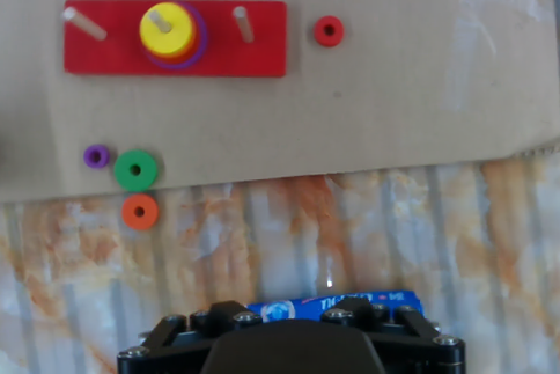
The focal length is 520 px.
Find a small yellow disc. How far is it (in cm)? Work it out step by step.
Position in the image: (168, 44)
Edges: (167, 2), (167, 57)
Apparent size = 57 - 2 = 55 px
True size ~ 4.0 cm
Depth = focal length * true size / apparent size = 520 * 4.0 / 55 = 37.8 cm
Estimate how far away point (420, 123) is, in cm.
43.2
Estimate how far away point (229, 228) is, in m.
0.44
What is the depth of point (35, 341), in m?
0.45
